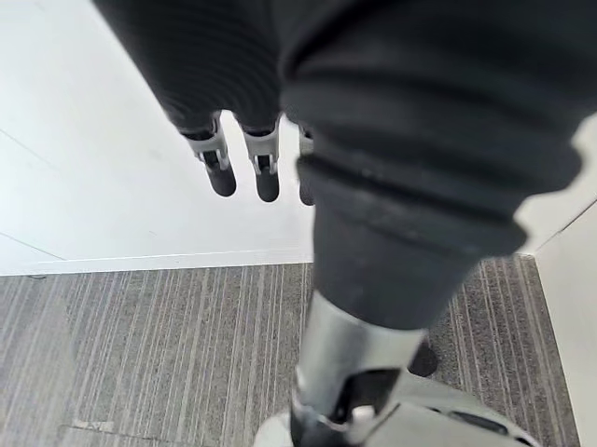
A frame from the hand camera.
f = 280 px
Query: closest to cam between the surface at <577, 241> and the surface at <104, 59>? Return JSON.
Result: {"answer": "surface at <104, 59>"}
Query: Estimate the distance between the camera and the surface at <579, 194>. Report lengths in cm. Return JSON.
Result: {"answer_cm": 41.2}
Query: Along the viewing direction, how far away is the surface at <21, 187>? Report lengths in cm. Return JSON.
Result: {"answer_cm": 47.2}
